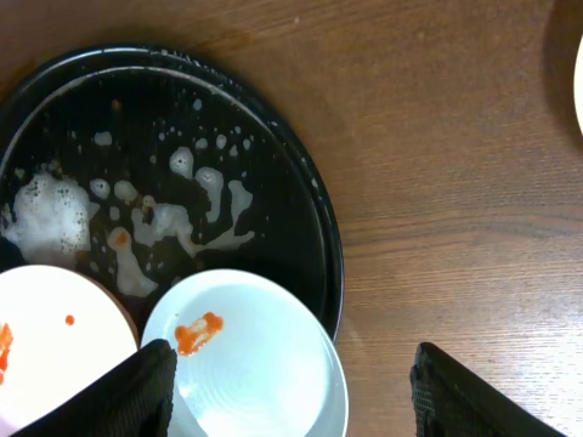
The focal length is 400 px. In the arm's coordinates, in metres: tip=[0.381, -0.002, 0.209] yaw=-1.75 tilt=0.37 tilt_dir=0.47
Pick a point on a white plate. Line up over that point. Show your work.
White plate: pixel (66, 353)
Going straight down, the gripper lands at: (355, 224)
Error right in the image: about -0.275 m
Error up in the image: about -0.137 m
Image right, in the arm's axes = (cos(yaw), sin(yaw)) = (cos(-1.75), sin(-1.75)) = (-0.178, -0.984)
Image up, in the arm's axes = (-sin(yaw), cos(yaw)) = (0.984, -0.178)
Move = error right * image right + error up * image up = -0.275 * (-0.178, -0.984) + (-0.137) * (0.984, -0.178) = (-0.086, 0.295) m
Target = tip + move = (0.381, -0.002) + (-0.086, 0.295) = (0.295, 0.293) m
Length of the move = sqrt((-0.086)^2 + 0.295^2) = 0.307 m
Lined up already (within 0.02 m)? 0.307 >= 0.02, so no
